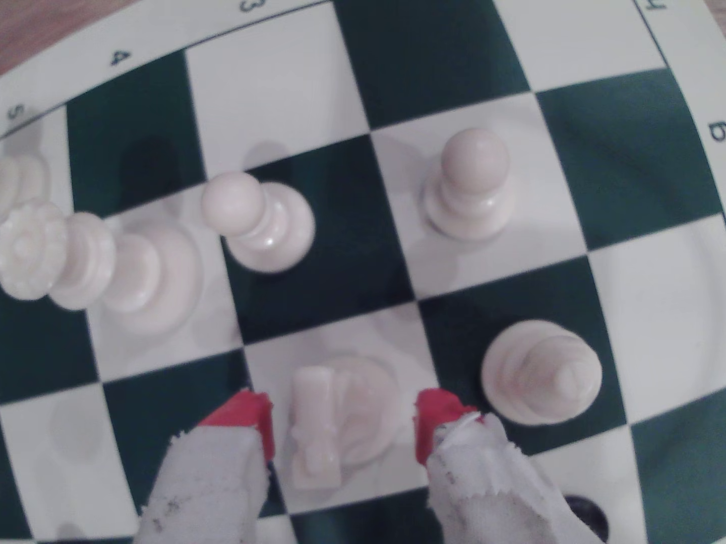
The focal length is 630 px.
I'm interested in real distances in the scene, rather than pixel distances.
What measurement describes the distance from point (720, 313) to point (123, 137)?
0.486ft

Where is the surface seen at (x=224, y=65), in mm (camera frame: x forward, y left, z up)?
(140, 33, 50)

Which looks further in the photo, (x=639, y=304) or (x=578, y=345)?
(x=639, y=304)

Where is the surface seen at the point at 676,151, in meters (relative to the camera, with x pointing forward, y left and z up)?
(0.124, -0.072, 0.028)

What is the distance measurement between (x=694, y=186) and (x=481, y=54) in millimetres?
58

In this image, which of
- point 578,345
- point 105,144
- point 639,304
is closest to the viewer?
point 578,345

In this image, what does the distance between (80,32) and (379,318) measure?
0.117 meters

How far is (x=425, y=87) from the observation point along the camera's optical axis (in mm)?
133

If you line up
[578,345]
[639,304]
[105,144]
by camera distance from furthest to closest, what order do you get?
[105,144] > [639,304] > [578,345]

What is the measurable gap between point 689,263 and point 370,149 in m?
0.076

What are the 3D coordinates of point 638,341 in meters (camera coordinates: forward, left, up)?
(0.121, -0.059, -0.015)

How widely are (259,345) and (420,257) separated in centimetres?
3.9

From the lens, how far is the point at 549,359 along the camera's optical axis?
3.37 inches

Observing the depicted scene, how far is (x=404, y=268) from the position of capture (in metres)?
0.129

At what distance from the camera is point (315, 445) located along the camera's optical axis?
0.089 m

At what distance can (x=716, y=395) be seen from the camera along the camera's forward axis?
11.7 centimetres

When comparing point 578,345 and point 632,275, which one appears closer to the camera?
point 578,345

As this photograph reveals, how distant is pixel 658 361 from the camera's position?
0.120 metres

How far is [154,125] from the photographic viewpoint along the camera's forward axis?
141mm

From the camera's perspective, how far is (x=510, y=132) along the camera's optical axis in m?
0.129

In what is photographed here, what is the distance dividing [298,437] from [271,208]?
0.047 m

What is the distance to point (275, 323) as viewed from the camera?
0.429 feet
